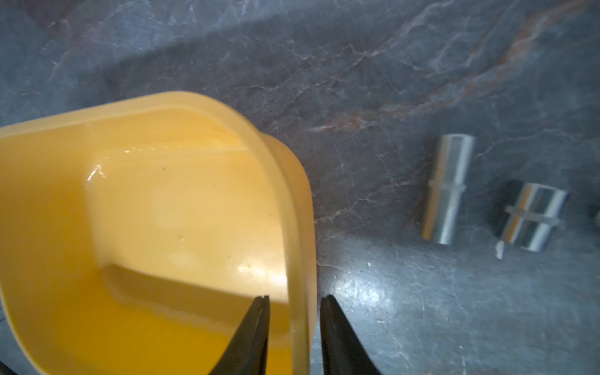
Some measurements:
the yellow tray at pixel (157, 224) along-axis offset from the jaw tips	82 mm
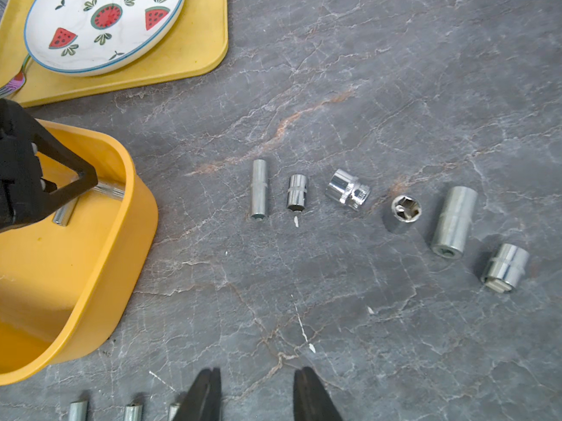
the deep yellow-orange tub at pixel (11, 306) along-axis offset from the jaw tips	127 mm
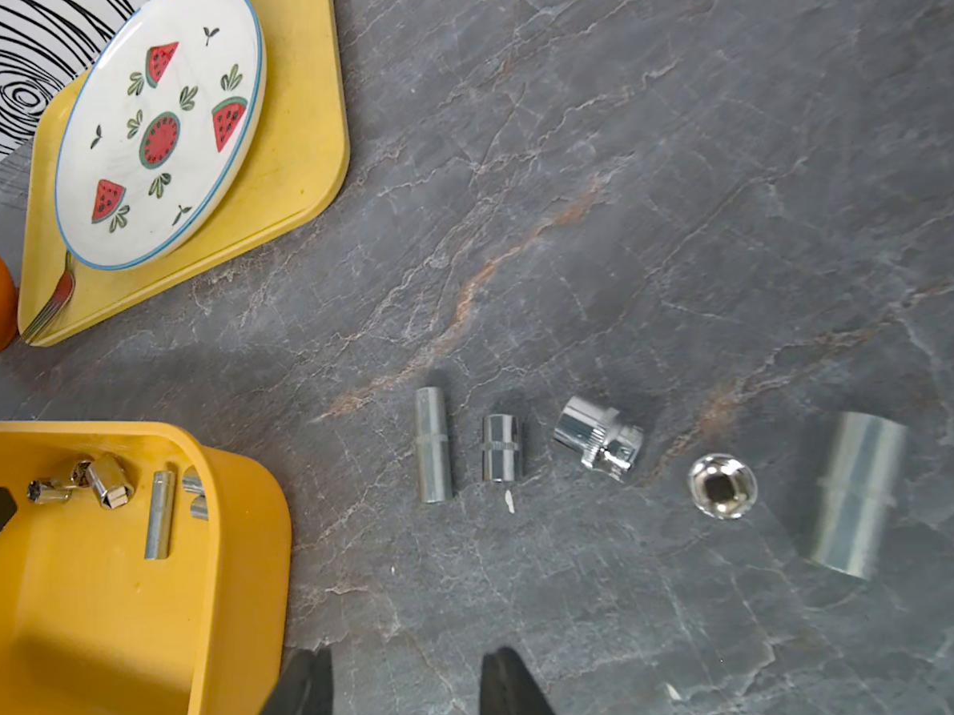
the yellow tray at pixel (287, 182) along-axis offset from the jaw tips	275 mm
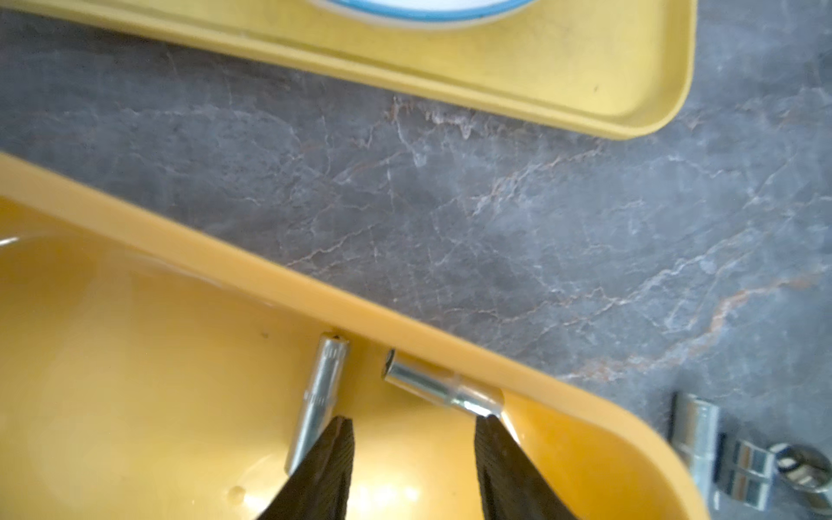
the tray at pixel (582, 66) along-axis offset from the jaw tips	98 mm
